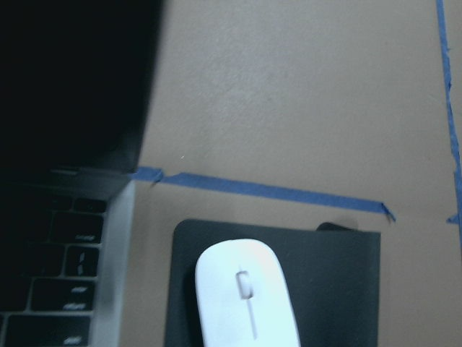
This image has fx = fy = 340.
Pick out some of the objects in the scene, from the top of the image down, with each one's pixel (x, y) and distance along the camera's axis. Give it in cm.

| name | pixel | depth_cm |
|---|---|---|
| laptop | [76, 77] | 8.3 |
| blue tape strip | [146, 174] | 22.0 |
| black mouse pad | [332, 277] | 23.3 |
| white computer mouse | [243, 299] | 20.2 |

